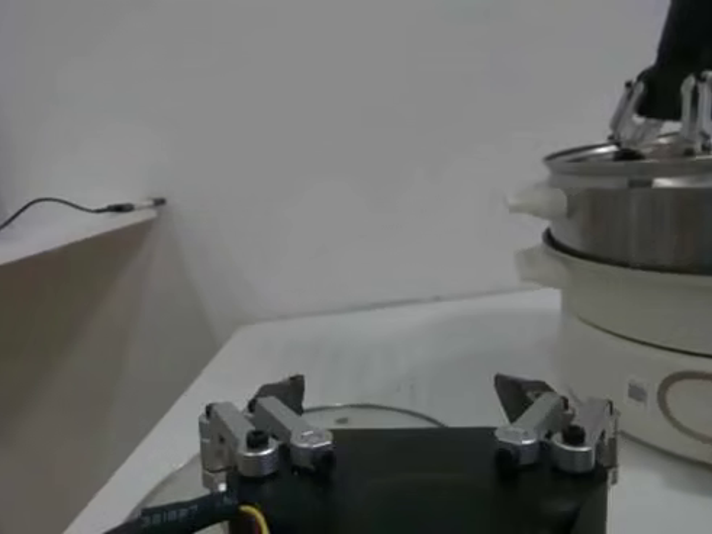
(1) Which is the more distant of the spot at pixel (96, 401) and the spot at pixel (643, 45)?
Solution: The spot at pixel (96, 401).
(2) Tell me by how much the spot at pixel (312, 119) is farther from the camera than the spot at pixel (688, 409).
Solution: 0.414 metres.
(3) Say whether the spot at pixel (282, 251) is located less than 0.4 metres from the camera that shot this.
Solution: No.
